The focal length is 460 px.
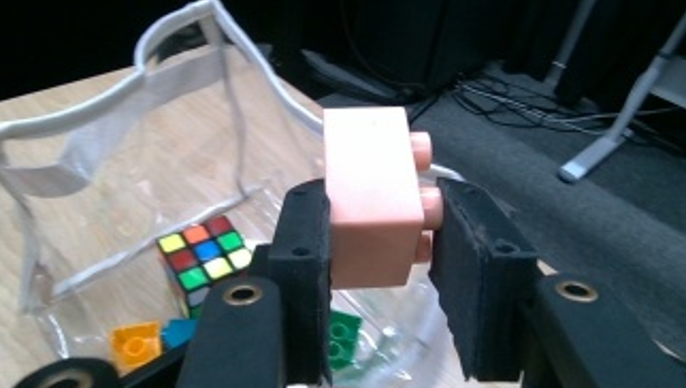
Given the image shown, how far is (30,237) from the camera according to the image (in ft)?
0.969

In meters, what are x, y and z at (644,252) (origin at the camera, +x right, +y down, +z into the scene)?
(0.914, 0.177, 1.399)

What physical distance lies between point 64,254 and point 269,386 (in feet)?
1.332

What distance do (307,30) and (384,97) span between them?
375 millimetres

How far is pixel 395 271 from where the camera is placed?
10.5 cm

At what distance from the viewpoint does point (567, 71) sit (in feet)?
6.289

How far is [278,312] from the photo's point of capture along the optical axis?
64mm

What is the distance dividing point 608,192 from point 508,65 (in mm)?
809

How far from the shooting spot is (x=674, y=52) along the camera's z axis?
4.927 ft

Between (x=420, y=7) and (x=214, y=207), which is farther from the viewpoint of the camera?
(x=420, y=7)

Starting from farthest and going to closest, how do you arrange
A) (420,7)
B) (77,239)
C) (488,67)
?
(488,67) → (420,7) → (77,239)

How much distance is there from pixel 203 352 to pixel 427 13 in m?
1.600

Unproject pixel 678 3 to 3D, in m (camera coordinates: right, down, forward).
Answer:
(1.153, -0.656, 1.563)

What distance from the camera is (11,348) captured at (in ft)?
1.078

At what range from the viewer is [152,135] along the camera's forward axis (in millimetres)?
510

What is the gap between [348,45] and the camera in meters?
1.679

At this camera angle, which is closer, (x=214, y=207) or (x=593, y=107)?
(x=214, y=207)

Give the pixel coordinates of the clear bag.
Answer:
(94,141)
